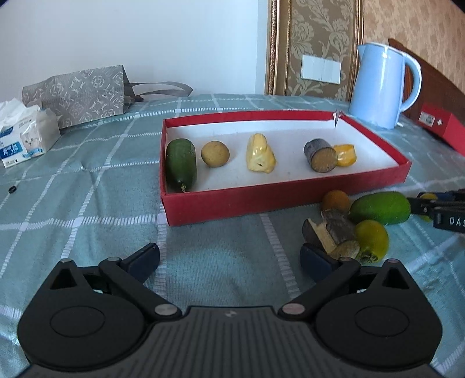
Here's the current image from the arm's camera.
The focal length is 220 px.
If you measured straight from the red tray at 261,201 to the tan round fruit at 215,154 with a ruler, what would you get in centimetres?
8.3 centimeters

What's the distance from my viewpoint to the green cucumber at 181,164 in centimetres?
20.0 centimeters

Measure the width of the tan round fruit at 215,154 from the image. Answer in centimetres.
3.1 centimeters

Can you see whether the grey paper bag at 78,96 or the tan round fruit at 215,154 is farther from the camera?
The grey paper bag

